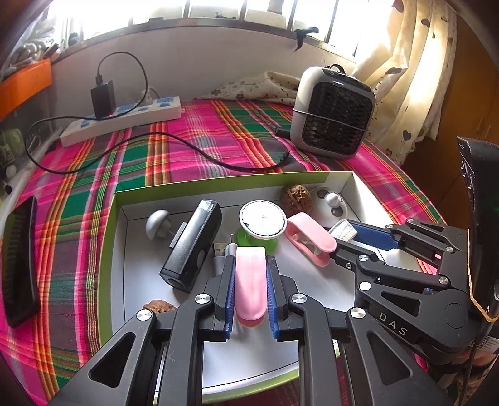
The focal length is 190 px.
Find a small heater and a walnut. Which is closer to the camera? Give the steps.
Small heater: at (333, 118), depth ≈ 22.3 cm
Walnut: at (296, 195), depth ≈ 16.4 cm
Depths: 16.4 < 22.3
Answer: walnut
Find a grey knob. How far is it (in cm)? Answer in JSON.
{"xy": [156, 223], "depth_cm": 12.7}
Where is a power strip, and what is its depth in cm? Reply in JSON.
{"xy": [126, 118], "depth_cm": 25.5}
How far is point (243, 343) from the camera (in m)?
0.103
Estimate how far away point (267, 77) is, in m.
0.386
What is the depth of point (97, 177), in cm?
18.1
